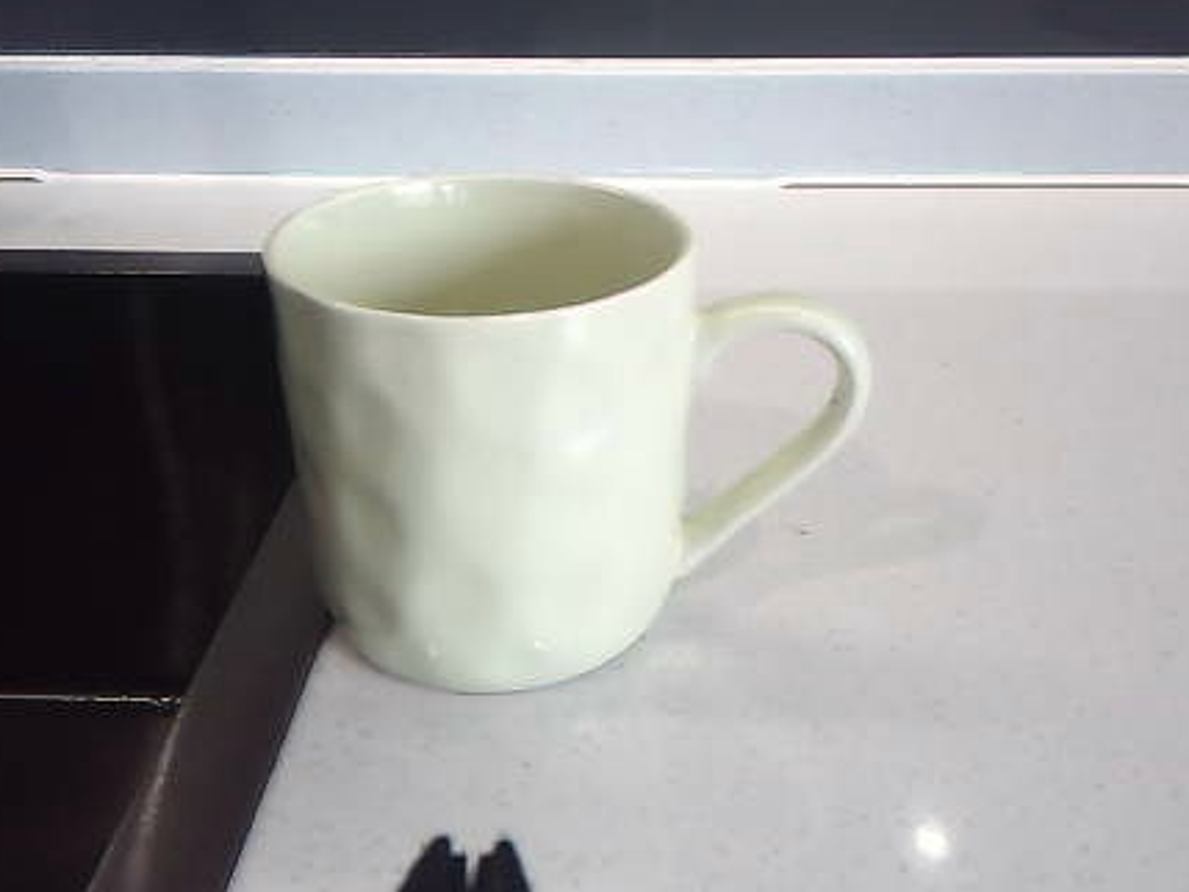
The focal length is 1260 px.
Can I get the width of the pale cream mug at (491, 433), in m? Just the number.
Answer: 0.125
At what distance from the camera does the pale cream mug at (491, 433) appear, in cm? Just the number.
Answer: 24.4
